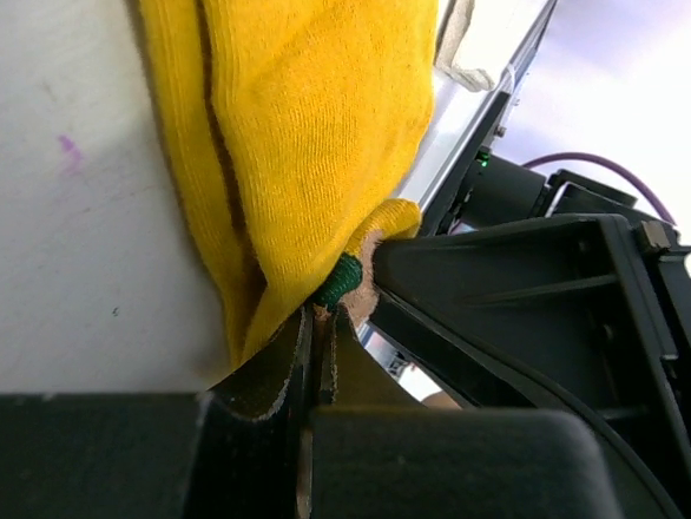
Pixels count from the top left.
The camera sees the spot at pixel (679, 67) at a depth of 19.9in.
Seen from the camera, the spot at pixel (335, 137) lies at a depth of 3.5in.
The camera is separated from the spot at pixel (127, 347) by 3.2in.
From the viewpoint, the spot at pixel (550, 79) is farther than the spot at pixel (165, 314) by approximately 19.7in.
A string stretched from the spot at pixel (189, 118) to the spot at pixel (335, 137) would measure 1.2in.
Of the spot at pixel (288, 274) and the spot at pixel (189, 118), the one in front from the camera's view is the spot at pixel (189, 118).
